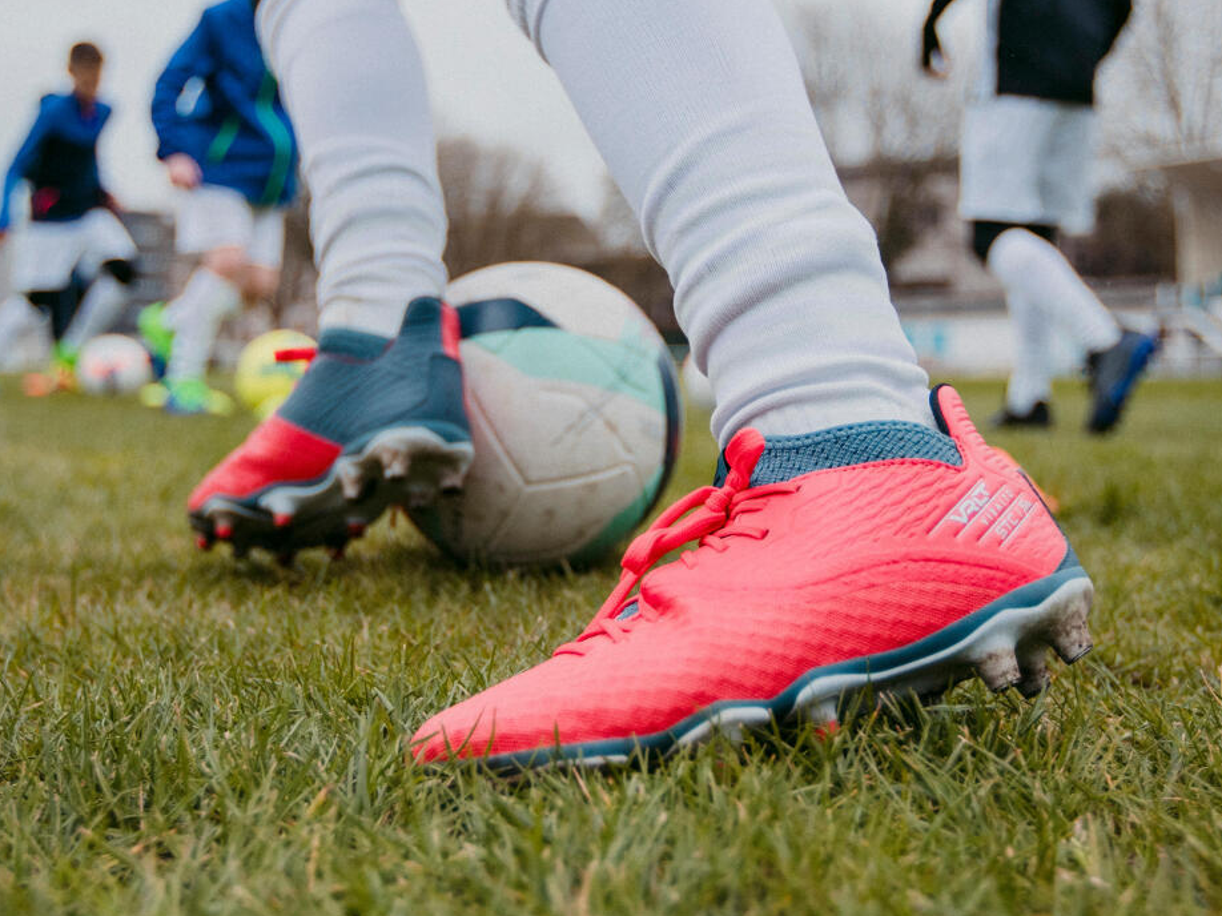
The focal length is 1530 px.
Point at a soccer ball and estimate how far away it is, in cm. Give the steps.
Pixel: (557, 418)
Edge pixels: (547, 562), (567, 268)
Span in pixels = sqrt((567 - 547)**2 + (562 - 268)**2) = 295 px
Physical span ~ 20.3 cm
Depth = focal length * physical span / span in pixels = 1530 * 20.3 / 295 = 105.3 cm
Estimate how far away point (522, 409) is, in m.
1.032
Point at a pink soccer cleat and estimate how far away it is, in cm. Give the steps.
Pixel: (796, 606)
Edge pixels: (413, 744), (1050, 519)
Span in pixels = sqrt((1050 - 413)**2 + (744 - 519)**2) = 676 px
Physical span ~ 28.0 cm
Depth = focal length * physical span / span in pixels = 1530 * 28.0 / 676 = 63.4 cm
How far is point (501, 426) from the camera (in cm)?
102.4
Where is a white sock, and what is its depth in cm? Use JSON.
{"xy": [703, 136], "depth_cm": 69.5}
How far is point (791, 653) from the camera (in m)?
0.616
